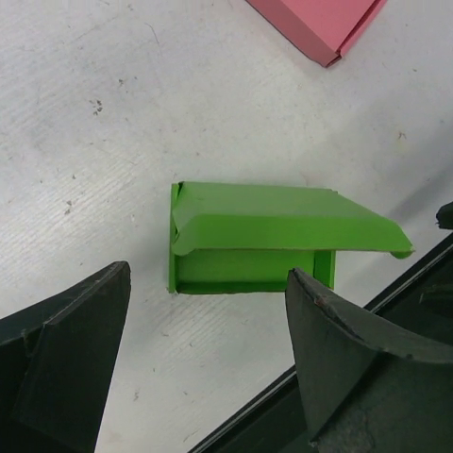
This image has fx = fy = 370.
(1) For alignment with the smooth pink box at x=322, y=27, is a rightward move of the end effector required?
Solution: Yes.
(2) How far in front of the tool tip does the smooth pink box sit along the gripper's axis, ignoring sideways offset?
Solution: 225 millimetres.
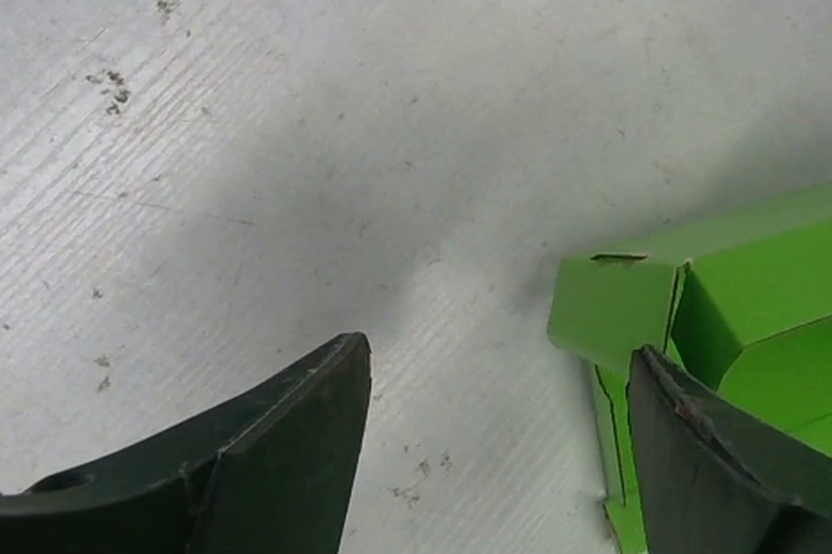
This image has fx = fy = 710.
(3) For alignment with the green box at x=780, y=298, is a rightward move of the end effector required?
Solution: Yes.
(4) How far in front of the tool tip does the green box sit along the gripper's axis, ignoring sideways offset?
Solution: 10 millimetres.
